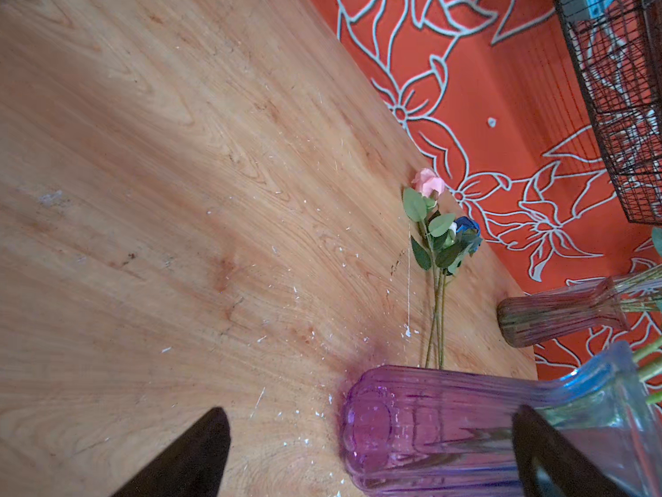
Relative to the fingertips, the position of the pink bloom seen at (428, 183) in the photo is higher.
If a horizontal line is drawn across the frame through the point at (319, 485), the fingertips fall above it.
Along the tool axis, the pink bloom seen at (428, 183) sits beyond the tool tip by 427 mm.
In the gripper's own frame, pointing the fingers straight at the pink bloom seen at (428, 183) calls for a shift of 105 mm to the right and 38 mm down.
